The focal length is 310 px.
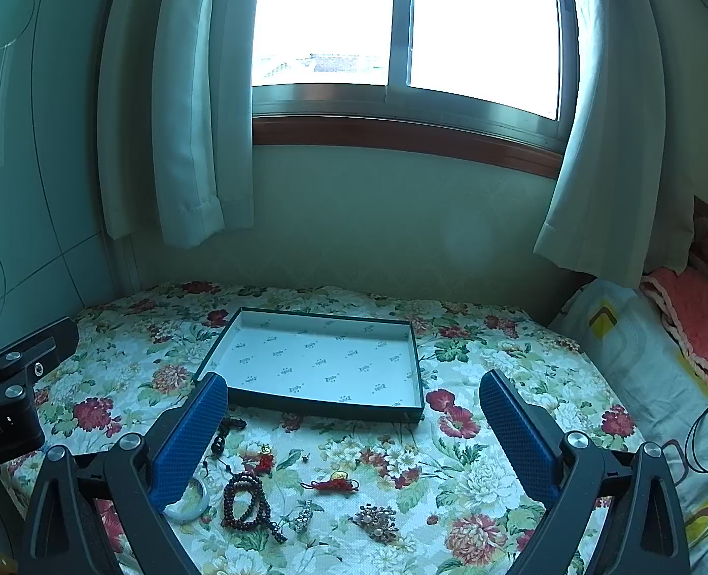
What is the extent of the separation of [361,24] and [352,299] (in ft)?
2.487

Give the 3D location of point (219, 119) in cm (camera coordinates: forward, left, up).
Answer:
(54.2, 28.2, 35.4)

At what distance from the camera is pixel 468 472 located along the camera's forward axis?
1.070 feet

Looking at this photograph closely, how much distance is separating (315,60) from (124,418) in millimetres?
930

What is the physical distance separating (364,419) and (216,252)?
62.2cm

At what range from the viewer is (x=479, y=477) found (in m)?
0.317

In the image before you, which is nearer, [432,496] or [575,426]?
[432,496]

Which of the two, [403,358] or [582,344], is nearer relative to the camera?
[403,358]

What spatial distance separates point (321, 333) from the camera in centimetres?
58.1

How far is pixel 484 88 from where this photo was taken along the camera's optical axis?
692mm

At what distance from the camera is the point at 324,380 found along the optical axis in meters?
0.473

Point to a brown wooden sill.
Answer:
(400, 140)

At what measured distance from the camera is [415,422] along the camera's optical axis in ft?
1.320

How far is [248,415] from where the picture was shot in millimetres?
398

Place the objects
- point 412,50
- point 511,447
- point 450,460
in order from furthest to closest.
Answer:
point 412,50
point 450,460
point 511,447

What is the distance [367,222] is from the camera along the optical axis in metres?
0.756

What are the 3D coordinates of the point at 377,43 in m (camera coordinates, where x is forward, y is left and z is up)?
(0.658, -0.065, 0.667)

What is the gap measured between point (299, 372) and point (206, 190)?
41.0 cm
